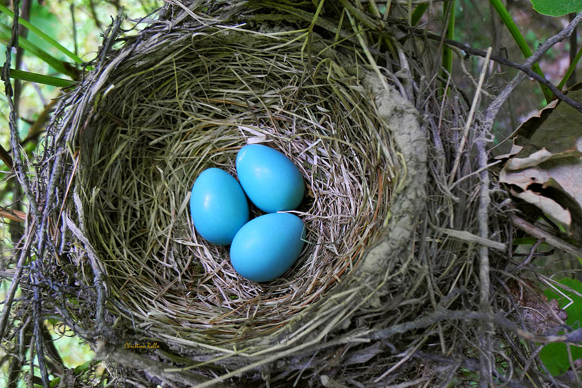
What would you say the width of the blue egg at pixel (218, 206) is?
The blue egg at pixel (218, 206): about 2.2 centimetres.
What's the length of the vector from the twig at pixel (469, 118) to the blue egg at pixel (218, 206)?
Roughly 9.3 centimetres.
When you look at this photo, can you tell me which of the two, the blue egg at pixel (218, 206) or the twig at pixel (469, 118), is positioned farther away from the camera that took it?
It would be the blue egg.
